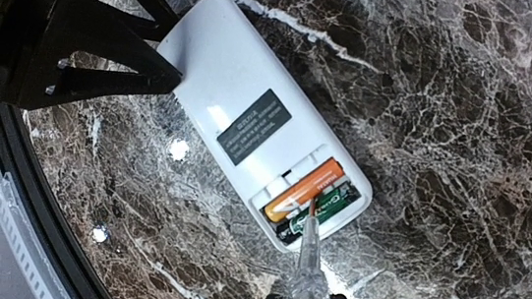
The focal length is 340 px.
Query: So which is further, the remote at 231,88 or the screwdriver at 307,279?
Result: The remote
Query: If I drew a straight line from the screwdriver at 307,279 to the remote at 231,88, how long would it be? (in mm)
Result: 95 millimetres
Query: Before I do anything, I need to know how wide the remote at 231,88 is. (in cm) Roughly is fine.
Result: 5 centimetres
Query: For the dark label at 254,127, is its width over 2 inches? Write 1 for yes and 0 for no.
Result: 0
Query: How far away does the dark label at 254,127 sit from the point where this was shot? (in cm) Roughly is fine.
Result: 15 centimetres
